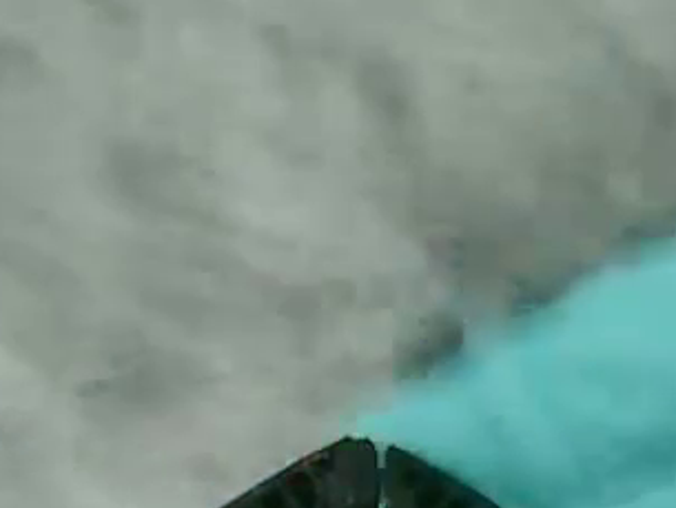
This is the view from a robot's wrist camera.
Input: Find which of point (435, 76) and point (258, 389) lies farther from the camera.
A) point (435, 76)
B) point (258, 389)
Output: B)
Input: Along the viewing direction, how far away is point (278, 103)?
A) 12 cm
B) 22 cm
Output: A)
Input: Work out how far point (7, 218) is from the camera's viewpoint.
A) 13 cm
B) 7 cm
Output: A)
